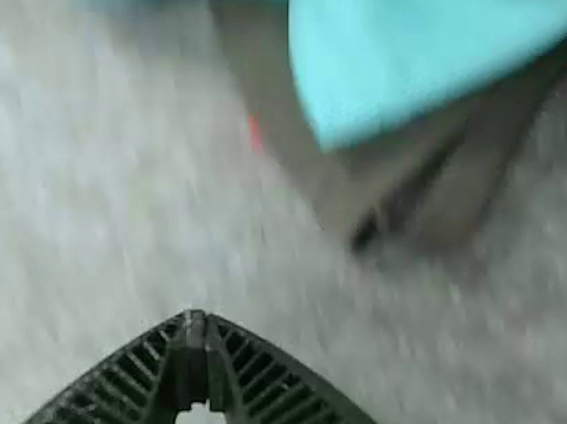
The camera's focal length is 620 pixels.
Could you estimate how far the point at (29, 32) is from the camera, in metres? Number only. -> 0.171
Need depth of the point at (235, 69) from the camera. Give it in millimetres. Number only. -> 153
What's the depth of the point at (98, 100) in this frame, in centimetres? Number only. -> 16.5
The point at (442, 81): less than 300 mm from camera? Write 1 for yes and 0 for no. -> 1
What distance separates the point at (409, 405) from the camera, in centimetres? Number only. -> 14.2
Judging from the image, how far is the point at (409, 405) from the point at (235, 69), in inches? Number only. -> 3.5
